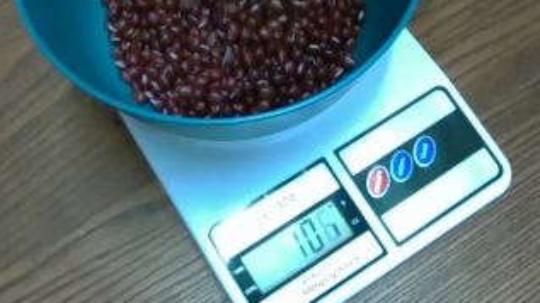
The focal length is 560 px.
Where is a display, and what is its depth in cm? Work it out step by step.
Location: (307, 239)
Opposite edges: (252, 275), (343, 216)
Size in pixels = sqrt((343 - 252)**2 + (275 - 216)**2) = 108 px
Real size ~ 5.2 cm
Distance from the camera = focal length * real size / size in pixels = 560 * 5.2 / 108 = 27.0 cm
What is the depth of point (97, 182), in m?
0.29
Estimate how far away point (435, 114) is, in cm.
28.2
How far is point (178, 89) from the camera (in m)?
0.26
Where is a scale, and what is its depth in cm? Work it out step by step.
Location: (317, 201)
Opposite edges: (193, 235), (449, 79)
Size in pixels = sqrt((449 - 193)**2 + (235 - 79)**2) = 300 px
Real size ~ 15.2 cm
Distance from the camera = focal length * real size / size in pixels = 560 * 15.2 / 300 = 28.4 cm
